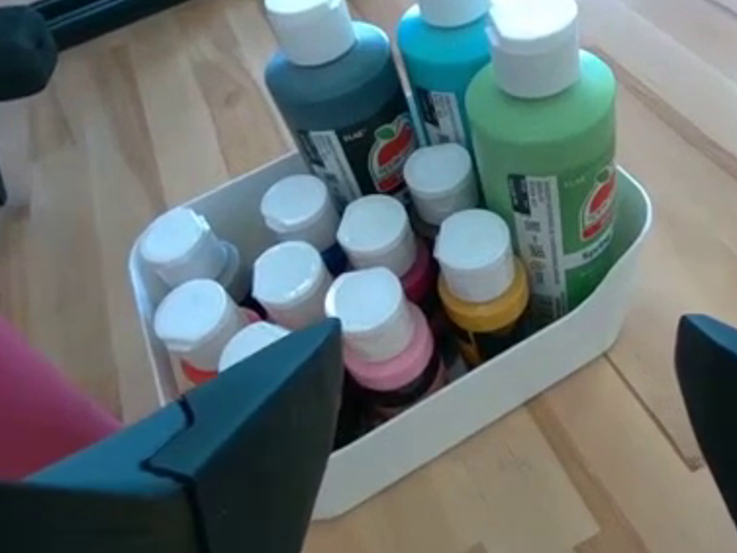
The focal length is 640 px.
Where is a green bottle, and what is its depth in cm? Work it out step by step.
Location: (540, 100)
Edges: (477, 156), (614, 156)
Size in pixels = 614 − 477 = 137 px
Physical size ≈ 4.6 cm
Distance = focal length × physical size / size in pixels = 640 × 4.6 / 137 = 21.5 cm
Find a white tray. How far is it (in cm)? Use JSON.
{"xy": [492, 391], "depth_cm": 26.1}
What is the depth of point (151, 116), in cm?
48.2
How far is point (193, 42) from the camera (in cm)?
54.0
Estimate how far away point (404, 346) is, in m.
0.22
